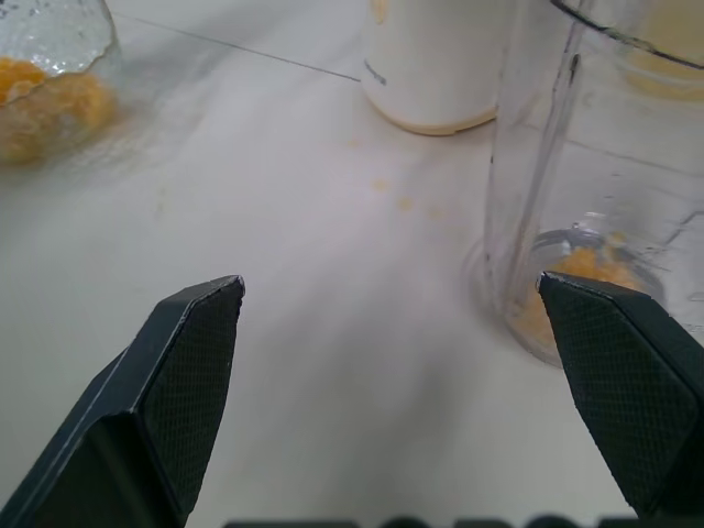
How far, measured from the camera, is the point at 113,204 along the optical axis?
0.292 meters

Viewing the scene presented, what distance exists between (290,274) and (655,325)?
7.74 inches

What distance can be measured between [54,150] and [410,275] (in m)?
0.281

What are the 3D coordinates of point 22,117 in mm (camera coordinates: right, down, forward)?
(-230, -106, 303)

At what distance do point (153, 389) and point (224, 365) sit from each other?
0.092 feet

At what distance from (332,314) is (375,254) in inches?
1.83

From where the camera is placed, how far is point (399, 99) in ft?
1.044

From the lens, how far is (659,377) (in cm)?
6.4

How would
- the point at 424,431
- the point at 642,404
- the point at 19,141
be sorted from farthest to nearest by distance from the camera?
the point at 19,141 > the point at 424,431 > the point at 642,404

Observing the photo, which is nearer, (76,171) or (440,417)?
(440,417)

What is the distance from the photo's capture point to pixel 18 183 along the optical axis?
12.14 inches

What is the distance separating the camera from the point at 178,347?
0.221 feet

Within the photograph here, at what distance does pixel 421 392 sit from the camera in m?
0.202

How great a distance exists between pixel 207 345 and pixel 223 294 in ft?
0.046

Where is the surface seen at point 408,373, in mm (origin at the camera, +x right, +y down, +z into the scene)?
(29, 51, 209)

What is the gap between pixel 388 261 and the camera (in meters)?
0.252

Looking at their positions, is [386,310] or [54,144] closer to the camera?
[386,310]

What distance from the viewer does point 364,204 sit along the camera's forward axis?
28.1 cm

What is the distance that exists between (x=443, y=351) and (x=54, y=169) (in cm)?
30.3

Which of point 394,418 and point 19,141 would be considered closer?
point 394,418

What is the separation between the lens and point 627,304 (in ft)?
0.246

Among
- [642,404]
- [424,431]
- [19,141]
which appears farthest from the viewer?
[19,141]

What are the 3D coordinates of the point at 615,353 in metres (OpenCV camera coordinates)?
(0.046, 0.015, 0.074)
